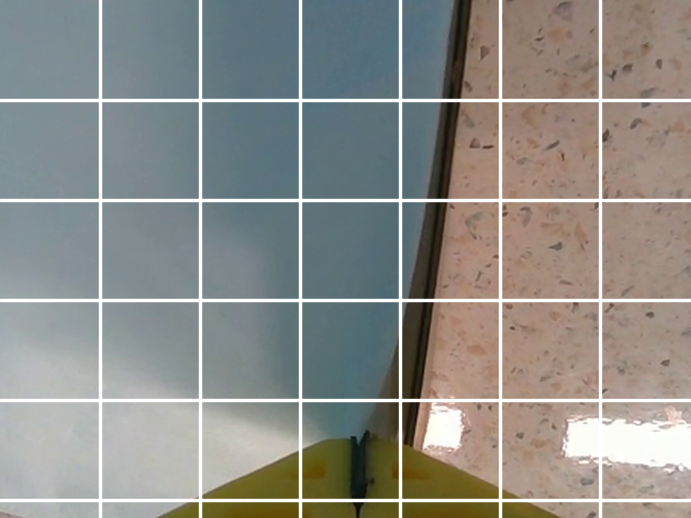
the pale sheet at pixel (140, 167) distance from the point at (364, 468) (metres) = 0.105
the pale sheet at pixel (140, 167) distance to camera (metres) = 0.151
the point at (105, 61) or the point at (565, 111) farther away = point at (105, 61)
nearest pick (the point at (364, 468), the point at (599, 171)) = point at (364, 468)
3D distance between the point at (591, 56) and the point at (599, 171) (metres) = 0.024
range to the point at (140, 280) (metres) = 0.162
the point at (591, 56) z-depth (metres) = 0.118
